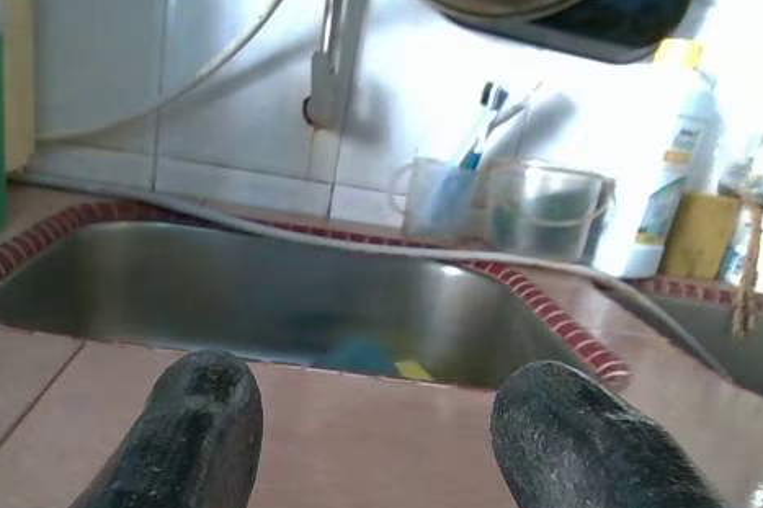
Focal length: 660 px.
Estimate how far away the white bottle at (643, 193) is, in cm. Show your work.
Real span ≈ 23.0 cm
Edges: (619, 277), (689, 40)
Apparent span = √((689 − 619)² + (277 − 40)²) = 247 px
Distance = focal length × real span ÷ apparent span = 660 × 23.0 ÷ 247 = 61.5 cm
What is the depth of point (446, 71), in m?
0.678
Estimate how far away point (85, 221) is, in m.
0.578
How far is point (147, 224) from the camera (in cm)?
62.0
